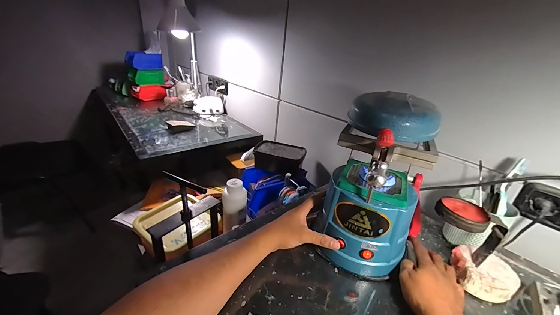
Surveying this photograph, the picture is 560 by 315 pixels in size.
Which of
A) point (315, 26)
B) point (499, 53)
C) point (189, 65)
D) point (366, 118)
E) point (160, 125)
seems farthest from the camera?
point (189, 65)

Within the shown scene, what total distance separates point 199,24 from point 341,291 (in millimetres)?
1562

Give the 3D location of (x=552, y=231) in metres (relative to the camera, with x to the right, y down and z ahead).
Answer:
(0.571, 0.156, 0.495)

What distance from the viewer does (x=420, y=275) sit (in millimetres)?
372

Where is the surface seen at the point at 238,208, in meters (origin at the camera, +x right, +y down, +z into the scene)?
(-0.114, 0.140, 0.653)

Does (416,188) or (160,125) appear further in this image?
(160,125)

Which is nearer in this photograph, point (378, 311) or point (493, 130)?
point (378, 311)

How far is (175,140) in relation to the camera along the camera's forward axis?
912 millimetres

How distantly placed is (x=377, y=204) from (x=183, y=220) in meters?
0.380

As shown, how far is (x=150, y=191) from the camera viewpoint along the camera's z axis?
82.3 centimetres

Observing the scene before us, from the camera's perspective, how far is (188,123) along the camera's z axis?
1.040 metres

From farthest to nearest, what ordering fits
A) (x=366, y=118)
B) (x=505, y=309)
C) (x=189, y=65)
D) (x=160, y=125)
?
(x=189, y=65), (x=160, y=125), (x=505, y=309), (x=366, y=118)

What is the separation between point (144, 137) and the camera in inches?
35.52

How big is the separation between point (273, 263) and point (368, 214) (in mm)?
193

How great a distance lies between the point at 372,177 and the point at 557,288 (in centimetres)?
36.3

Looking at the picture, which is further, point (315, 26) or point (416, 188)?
point (315, 26)

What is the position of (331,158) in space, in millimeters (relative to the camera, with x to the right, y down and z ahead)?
(192, 5, 875)

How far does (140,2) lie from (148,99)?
53.8cm

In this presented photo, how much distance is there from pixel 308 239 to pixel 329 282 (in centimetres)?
8.0

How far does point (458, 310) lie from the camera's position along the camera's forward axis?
0.346 metres

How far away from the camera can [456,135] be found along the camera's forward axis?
2.481 ft

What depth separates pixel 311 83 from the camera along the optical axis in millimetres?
974

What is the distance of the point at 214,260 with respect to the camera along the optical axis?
0.350 m
